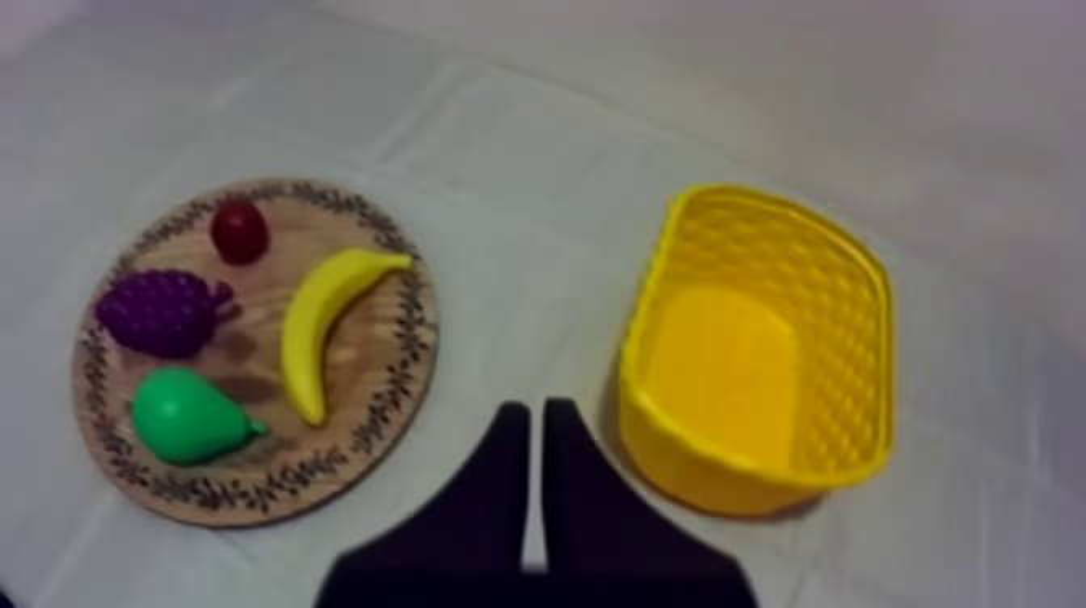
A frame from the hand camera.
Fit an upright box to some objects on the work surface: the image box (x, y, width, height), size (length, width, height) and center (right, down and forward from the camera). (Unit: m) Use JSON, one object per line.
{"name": "yellow plastic basket", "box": [619, 186, 275, 330], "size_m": [0.221, 0.182, 0.109], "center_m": [0.147, 0.037, 0.420]}

